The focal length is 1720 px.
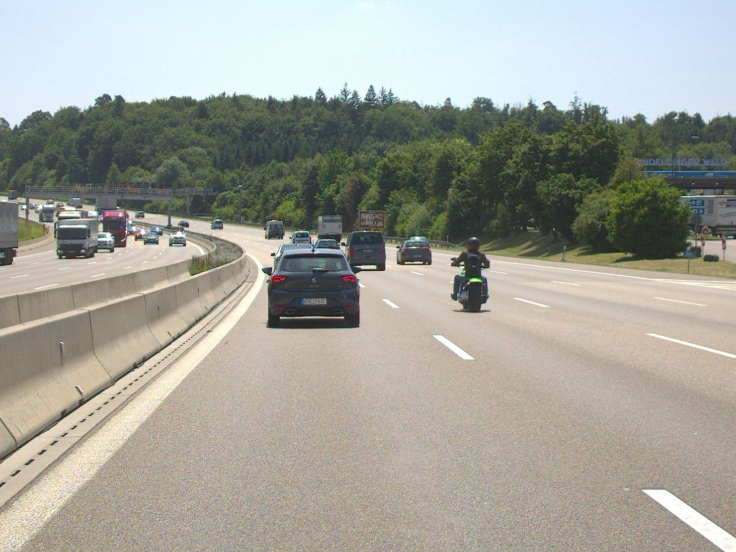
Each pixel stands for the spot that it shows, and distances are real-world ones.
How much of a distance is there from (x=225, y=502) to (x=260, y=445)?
298 centimetres

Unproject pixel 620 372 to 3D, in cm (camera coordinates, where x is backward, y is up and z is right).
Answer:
(-2019, -112, 295)

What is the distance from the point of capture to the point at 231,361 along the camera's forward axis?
22.0m

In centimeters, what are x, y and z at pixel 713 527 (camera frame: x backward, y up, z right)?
(-931, -134, 186)

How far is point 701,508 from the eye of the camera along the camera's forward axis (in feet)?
32.7

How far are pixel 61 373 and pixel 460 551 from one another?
7.25 metres

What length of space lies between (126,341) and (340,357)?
389cm

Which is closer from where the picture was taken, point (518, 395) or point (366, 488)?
point (366, 488)

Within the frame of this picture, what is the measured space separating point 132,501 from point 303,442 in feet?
10.6

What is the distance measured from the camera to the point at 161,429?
13.9m

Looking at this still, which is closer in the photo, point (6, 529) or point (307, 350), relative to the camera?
point (6, 529)

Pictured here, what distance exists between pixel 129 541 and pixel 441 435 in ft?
17.3

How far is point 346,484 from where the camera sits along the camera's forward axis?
35.7ft

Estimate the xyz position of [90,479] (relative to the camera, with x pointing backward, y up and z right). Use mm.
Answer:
(-11019, -1297, -1778)

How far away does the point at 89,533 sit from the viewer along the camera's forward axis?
29.4 ft

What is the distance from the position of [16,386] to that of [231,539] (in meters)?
4.64

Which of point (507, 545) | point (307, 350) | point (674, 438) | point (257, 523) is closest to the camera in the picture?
point (507, 545)

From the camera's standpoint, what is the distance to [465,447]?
13067 millimetres

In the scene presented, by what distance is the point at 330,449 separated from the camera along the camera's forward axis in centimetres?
1264

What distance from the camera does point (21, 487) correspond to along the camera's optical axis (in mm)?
10725

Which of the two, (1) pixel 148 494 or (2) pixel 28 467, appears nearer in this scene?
(1) pixel 148 494

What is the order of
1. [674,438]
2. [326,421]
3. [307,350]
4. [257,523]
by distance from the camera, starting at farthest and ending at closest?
[307,350]
[326,421]
[674,438]
[257,523]

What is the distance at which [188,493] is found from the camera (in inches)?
410
